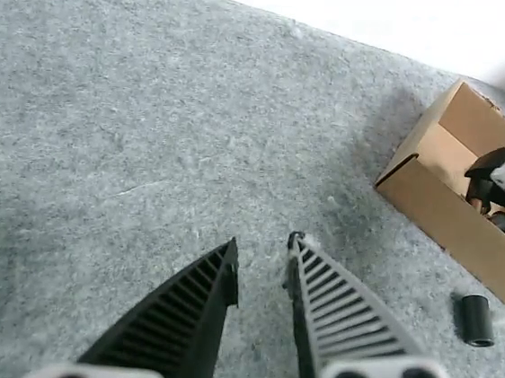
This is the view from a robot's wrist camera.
The depth of the sleeve at pixel (x=476, y=319) is 0.297 meters.
Between the spot at pixel (x=365, y=160) and the spot at pixel (x=225, y=343), the one that lies farther from the camera is the spot at pixel (x=365, y=160).
From where the picture was taken, the spot at pixel (x=215, y=178) is about 0.285 meters away.
Straight-line distance, the sleeve at pixel (x=476, y=319) to the spot at pixel (x=365, y=160): 0.151 meters.
The camera sees the spot at pixel (x=127, y=115) at a depth of 0.285 meters.
The spot at pixel (x=121, y=176) has a depth from the camera of 0.257 meters.
Seen from the camera, the spot at pixel (x=75, y=139) lies at a depth of 0.259 meters.
Going straight from the spot at pixel (x=87, y=126) to the spot at pixel (x=225, y=343) covers 0.162 meters.
